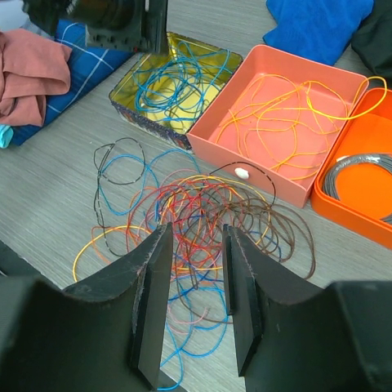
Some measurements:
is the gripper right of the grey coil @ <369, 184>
no
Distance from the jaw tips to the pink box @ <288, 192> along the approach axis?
I'd say 18.9 cm.
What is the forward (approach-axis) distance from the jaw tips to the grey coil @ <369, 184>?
Something like 21.0 cm.
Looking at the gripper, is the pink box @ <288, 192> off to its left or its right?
I'd say right.
